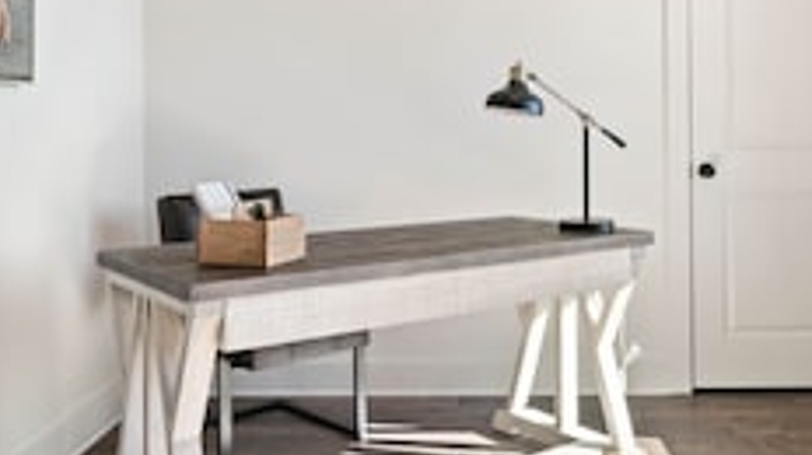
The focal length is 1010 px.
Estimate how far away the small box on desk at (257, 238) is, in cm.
221.3
